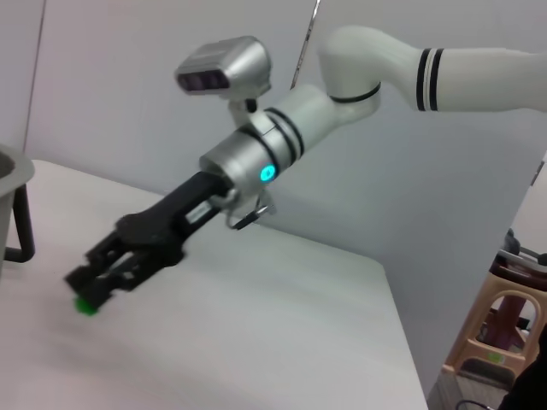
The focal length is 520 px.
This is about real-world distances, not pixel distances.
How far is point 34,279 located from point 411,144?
54.9 cm

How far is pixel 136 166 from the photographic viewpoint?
2.702 ft

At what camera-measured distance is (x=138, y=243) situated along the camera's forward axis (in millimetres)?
391

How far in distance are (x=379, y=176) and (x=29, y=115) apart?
1.804 ft

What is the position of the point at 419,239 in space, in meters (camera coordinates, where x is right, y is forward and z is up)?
(0.239, 0.828, -0.049)

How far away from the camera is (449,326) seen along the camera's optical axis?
87.3 centimetres

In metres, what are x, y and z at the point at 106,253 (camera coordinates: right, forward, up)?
(-0.125, 0.403, -0.035)

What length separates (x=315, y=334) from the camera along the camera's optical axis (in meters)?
0.568

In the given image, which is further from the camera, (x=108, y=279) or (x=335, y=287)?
(x=335, y=287)

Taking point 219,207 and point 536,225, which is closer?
point 219,207

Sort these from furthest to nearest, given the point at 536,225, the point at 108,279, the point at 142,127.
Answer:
the point at 536,225
the point at 142,127
the point at 108,279

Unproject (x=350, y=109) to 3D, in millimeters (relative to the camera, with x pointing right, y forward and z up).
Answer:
(77, 487, 92)

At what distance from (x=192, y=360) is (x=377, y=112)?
1.572 ft

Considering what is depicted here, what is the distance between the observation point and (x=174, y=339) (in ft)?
1.597

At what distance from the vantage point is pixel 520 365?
190.3cm

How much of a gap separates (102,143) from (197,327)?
419mm

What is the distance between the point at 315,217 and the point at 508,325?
149.8cm

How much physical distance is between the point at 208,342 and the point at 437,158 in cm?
47.5

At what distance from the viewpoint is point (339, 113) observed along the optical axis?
1.598 ft

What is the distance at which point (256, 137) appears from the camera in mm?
433

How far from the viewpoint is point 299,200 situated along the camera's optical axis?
0.822m

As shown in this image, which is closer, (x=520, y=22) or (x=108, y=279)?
(x=108, y=279)

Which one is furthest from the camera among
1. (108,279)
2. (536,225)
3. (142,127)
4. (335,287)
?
(536,225)
